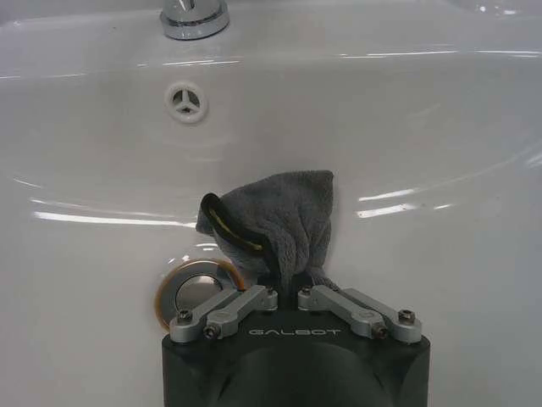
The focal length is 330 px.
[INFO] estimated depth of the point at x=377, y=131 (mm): 218
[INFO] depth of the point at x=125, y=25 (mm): 247
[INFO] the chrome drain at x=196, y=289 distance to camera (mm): 240
